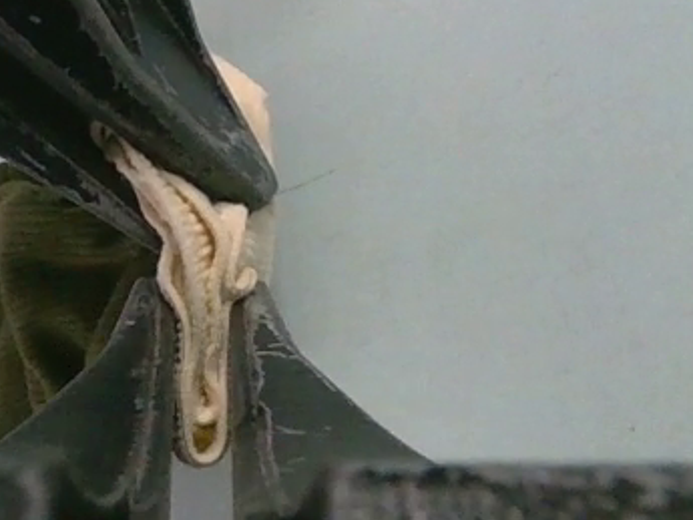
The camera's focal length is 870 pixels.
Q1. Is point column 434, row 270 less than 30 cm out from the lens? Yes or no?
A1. Yes.

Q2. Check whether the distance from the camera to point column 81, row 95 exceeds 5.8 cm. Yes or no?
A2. Yes.

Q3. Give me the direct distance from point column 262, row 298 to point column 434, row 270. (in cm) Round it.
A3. 4 cm.

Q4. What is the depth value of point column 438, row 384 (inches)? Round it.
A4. 6 in.

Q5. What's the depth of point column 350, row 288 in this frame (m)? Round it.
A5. 0.17 m.

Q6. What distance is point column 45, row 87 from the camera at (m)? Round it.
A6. 0.11 m.

